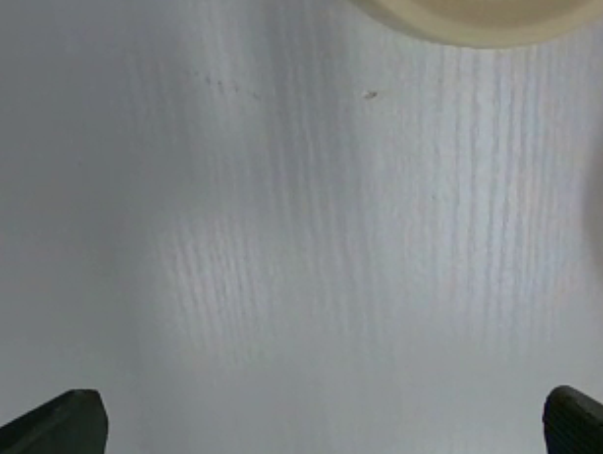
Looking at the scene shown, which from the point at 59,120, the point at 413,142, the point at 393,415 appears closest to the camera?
the point at 59,120

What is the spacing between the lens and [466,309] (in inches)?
9.94

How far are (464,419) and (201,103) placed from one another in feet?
0.467

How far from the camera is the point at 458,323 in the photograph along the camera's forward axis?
9.98 inches

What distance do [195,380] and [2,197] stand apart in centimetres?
7.8

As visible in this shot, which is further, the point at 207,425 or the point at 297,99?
the point at 207,425

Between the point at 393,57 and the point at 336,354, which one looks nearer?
the point at 393,57

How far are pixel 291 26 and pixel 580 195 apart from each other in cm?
10.9

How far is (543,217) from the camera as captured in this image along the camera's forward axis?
249mm

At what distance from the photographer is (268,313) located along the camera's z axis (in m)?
0.237

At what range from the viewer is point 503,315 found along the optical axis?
0.842 feet

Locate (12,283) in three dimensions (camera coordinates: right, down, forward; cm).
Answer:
(-8.1, 1.6, 21.6)

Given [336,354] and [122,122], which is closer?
[122,122]

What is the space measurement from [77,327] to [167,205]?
4.5cm

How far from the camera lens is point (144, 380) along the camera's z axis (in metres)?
0.234

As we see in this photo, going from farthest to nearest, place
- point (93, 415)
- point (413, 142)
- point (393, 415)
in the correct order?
point (393, 415)
point (413, 142)
point (93, 415)

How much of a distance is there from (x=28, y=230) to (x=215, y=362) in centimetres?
6.8

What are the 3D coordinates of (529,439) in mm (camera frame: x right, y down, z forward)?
(84, 79, 276)

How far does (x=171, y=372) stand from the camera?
23.5cm

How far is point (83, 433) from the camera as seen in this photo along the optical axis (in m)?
0.135

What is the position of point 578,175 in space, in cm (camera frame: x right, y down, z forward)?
(8.9, -1.6, 24.7)

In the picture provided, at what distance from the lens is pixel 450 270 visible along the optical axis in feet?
0.809

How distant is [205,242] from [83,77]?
0.183ft
